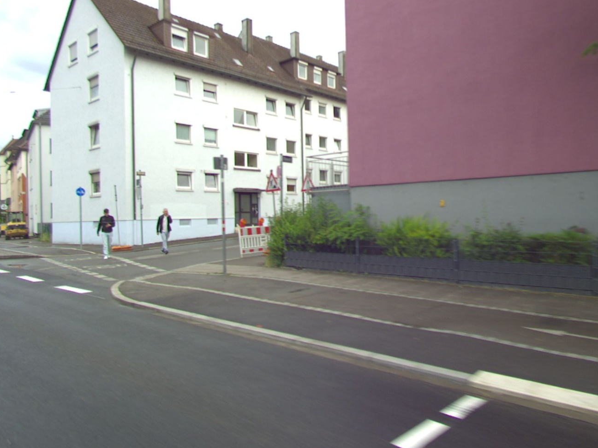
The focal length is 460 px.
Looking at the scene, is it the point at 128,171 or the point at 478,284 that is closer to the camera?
the point at 478,284

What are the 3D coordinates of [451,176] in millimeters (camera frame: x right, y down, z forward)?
(3461, -1052, 10276)

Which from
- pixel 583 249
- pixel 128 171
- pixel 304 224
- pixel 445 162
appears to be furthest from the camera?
pixel 128 171

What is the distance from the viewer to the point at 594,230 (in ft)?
27.4

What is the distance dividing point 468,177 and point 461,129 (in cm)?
105

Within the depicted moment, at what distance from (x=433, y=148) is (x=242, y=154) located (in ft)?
71.8

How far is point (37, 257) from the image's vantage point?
65.6ft

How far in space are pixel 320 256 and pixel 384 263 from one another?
1927mm

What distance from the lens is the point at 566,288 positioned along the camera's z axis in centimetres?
790

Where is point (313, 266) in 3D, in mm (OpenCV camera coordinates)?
(393, 1082, 12087)

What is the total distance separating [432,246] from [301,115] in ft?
81.7

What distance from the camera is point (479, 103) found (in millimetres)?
9788

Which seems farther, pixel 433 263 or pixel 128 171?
pixel 128 171

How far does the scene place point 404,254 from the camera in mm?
10200

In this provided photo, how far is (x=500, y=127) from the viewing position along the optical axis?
9464 mm

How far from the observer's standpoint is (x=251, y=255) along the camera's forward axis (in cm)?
1683

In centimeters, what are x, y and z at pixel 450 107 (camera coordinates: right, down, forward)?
(345, -258, 1024)

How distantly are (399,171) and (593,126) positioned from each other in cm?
422

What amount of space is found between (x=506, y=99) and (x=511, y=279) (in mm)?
3644

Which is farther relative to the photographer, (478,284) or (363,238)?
(363,238)

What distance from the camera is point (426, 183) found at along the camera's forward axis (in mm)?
10752

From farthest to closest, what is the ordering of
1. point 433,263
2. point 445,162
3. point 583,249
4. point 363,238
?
point 363,238 → point 445,162 → point 433,263 → point 583,249

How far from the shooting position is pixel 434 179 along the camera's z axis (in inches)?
418
